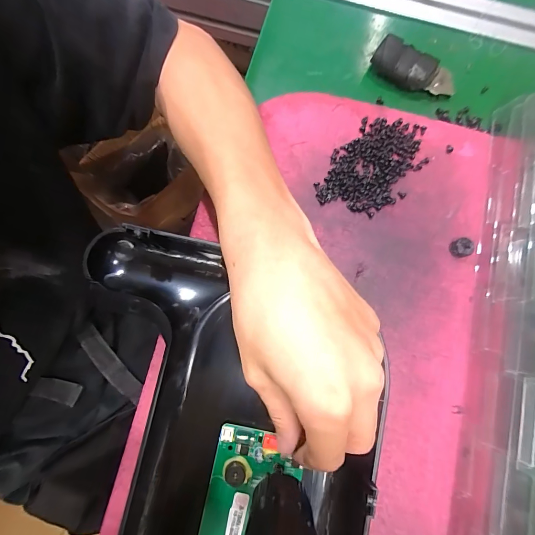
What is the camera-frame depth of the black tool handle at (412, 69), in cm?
26.8
